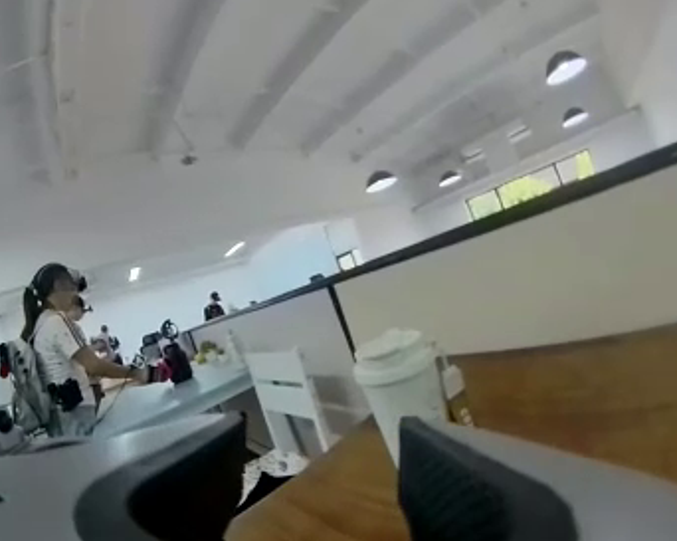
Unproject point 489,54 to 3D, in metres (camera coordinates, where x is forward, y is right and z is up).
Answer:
(3.784, 2.376, 3.306)

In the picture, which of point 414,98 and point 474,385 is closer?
point 474,385

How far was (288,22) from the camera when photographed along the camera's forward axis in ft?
8.607

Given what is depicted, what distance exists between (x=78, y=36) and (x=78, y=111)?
1.008 m

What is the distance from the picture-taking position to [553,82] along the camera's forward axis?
9.097 ft

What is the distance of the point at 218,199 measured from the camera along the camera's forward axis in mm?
4155

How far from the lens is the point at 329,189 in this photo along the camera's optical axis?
537.0cm

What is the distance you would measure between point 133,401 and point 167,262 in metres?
3.531

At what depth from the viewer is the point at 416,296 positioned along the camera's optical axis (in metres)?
0.739

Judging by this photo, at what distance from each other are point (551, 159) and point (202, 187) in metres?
6.172

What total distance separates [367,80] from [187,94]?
8.463 ft

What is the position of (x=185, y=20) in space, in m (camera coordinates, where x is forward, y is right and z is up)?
(2.047, -1.364, 2.288)

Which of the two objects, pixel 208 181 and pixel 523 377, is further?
pixel 208 181

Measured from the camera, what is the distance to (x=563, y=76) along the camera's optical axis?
267.5 centimetres

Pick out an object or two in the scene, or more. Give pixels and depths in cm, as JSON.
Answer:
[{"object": "bottle", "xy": [404, 387], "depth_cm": 27.0}]

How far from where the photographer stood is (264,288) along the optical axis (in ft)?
16.319

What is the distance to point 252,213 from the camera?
4.433 m

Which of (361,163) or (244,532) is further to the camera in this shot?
(361,163)
